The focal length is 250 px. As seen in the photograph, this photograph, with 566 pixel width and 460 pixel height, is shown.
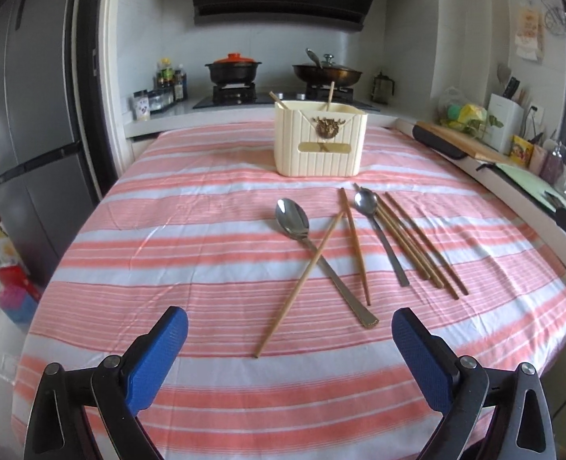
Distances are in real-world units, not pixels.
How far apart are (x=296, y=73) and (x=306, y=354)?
1.13m

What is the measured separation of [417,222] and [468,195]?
0.24 m

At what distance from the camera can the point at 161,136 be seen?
27.75 inches

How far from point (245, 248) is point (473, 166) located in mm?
622

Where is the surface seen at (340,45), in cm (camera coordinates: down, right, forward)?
(-105.7, 31.7, 109.4)

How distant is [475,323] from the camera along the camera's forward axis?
0.19m

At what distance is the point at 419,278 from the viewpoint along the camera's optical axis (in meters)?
0.25

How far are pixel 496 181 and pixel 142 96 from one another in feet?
3.70

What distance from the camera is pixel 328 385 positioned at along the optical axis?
15.7cm

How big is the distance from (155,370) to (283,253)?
0.22 metres

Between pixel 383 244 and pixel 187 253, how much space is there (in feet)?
0.80

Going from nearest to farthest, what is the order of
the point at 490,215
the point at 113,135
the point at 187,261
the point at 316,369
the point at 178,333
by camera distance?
the point at 178,333
the point at 316,369
the point at 187,261
the point at 490,215
the point at 113,135

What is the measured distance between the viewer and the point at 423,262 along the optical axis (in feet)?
0.88

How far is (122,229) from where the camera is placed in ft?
1.01

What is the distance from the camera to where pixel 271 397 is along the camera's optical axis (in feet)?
0.49

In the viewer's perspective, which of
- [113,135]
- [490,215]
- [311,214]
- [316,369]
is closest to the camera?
[316,369]

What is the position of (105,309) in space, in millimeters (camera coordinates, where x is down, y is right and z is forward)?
(80, -187, 199)

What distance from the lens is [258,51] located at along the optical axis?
42.38 inches

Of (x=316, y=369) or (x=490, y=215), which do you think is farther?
(x=490, y=215)

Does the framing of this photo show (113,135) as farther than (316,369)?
Yes

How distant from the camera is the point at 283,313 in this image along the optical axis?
0.689 feet

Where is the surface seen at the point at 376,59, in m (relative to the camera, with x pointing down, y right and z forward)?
(-1.034, 0.550, 1.146)

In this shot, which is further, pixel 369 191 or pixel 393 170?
pixel 393 170
